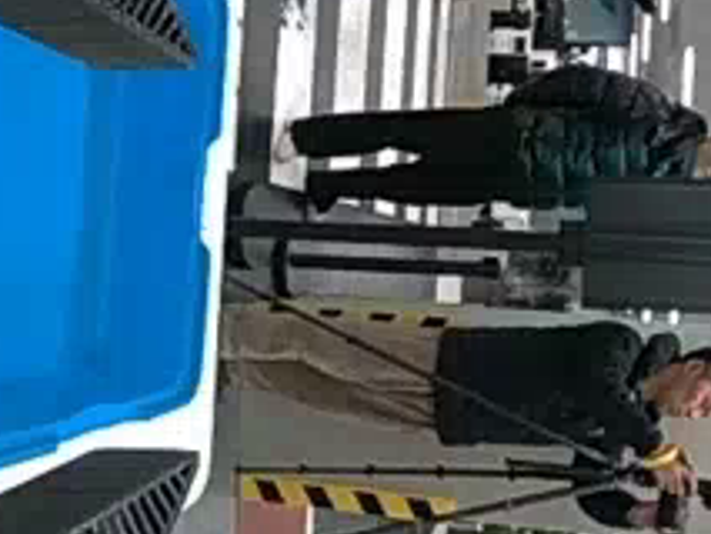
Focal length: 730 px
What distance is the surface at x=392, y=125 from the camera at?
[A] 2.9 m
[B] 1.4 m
A
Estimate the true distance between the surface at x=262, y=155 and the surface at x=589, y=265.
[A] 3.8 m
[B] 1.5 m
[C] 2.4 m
B
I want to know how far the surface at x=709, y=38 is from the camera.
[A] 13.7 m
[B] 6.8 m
B
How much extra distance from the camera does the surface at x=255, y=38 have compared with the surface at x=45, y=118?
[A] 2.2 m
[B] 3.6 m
A
